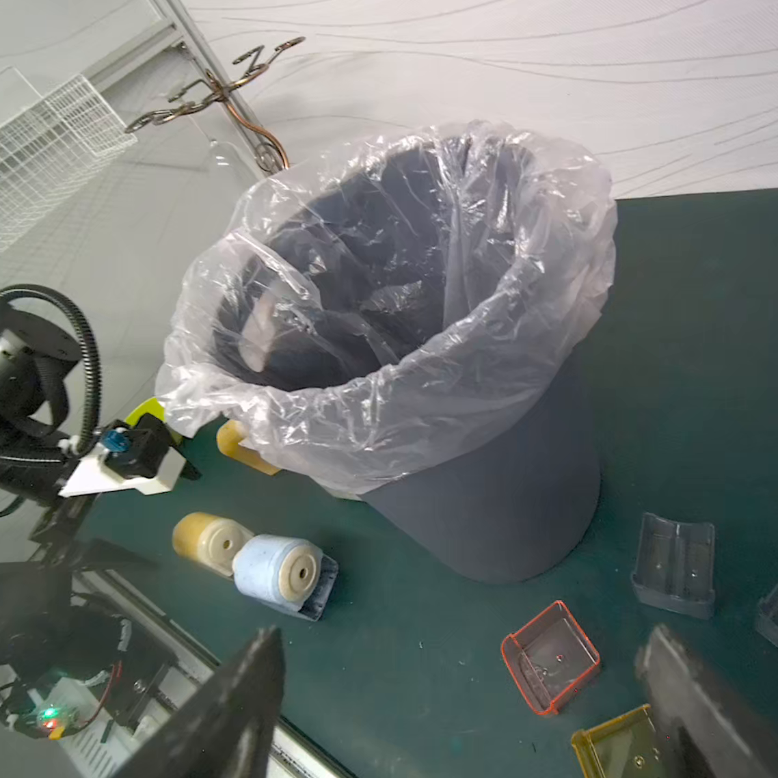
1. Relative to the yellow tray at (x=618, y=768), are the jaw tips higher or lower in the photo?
In the photo, the jaw tips appear higher than the yellow tray at (x=618, y=768).
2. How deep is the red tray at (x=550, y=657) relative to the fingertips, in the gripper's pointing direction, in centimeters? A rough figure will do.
18 centimeters along the approach axis.
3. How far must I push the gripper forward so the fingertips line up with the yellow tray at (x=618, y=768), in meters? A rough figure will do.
Approx. 0.11 meters.
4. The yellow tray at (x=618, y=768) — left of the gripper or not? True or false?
False.
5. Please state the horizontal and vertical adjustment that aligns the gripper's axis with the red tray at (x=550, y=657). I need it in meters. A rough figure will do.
Move 0.07 meters right and 0.26 meters down.
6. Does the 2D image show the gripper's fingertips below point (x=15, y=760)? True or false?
False.
